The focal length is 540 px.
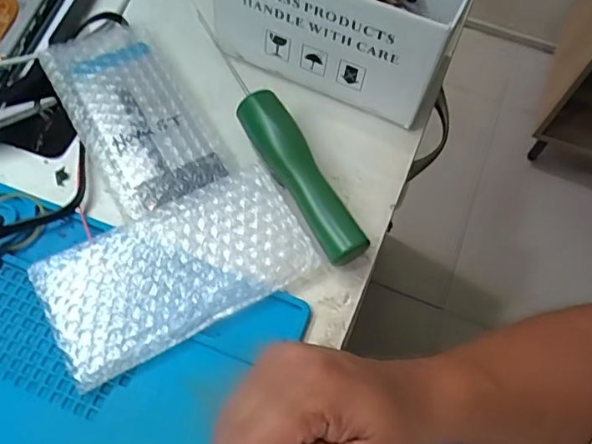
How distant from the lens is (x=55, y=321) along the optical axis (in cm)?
32.8

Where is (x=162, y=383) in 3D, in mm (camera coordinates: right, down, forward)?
(-81, 97, 323)

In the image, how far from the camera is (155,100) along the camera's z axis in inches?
16.18

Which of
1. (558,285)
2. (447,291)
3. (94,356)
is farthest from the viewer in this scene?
(558,285)

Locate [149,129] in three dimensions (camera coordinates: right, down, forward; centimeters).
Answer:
(-10.9, -6.9, 39.9)

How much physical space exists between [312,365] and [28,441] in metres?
0.178

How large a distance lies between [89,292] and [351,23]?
0.815 feet

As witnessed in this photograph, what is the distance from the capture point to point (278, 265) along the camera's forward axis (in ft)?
1.157

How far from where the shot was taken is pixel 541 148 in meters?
1.270

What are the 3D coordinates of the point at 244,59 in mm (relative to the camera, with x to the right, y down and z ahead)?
(-43, -134, 444)

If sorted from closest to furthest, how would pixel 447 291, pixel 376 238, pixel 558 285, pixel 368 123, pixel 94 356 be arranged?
pixel 94 356 < pixel 376 238 < pixel 368 123 < pixel 447 291 < pixel 558 285

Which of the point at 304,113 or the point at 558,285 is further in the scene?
the point at 558,285

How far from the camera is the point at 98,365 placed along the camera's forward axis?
1.042ft

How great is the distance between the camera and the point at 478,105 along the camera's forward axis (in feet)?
4.570

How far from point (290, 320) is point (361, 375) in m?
0.089

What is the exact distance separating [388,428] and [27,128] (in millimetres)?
325

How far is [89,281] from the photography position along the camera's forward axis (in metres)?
0.339

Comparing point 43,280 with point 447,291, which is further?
point 447,291

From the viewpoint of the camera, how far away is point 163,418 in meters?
0.316

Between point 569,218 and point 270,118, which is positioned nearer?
point 270,118

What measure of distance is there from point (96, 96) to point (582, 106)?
1082mm

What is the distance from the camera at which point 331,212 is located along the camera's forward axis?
14.11 inches

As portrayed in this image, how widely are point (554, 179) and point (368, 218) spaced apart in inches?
41.94
